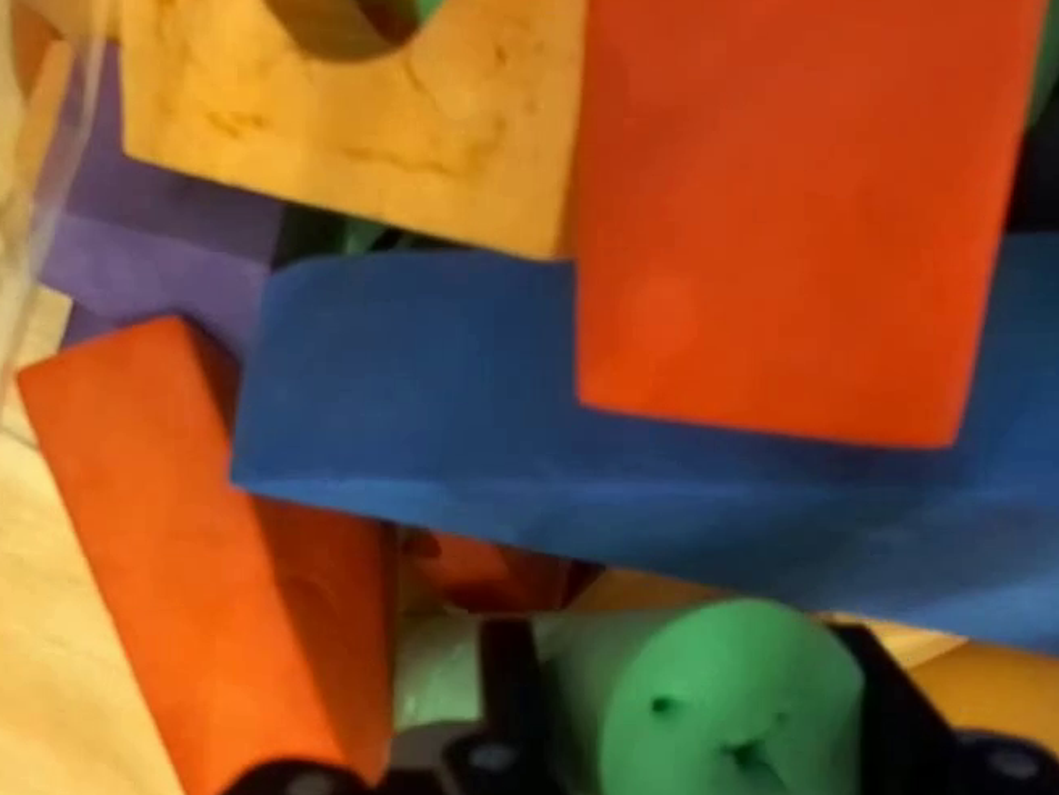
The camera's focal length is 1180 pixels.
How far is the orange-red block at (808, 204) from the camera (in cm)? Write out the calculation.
Physical size ≈ 3.6 cm
Endpoints: (573, 184), (1003, 221)
Size in pixels = √((1003 - 573)² + (221 - 184)²) = 432 px
Distance from the camera = focal length · physical size / size in pixels = 1180 · 3.6 / 432 = 9.8 cm
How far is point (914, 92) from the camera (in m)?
0.093
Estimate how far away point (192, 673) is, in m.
0.203
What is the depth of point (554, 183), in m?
0.137
